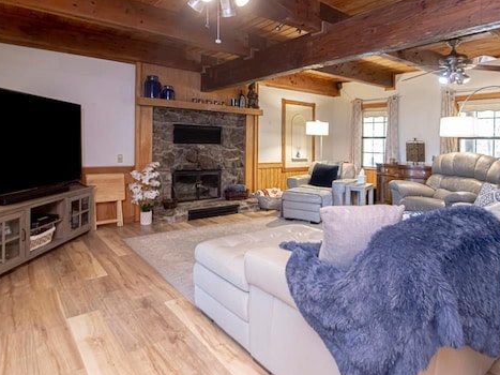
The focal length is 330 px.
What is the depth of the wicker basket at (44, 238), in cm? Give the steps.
Opposite edges: (29, 240), (55, 229)
True size ≈ 30.5 cm
Size in pixels = √((55 − 29)² + (240 − 229)²) = 28 px
Depth = focal length × true size ÷ size in pixels = 330 × 30.5 ÷ 28 = 359.5 cm
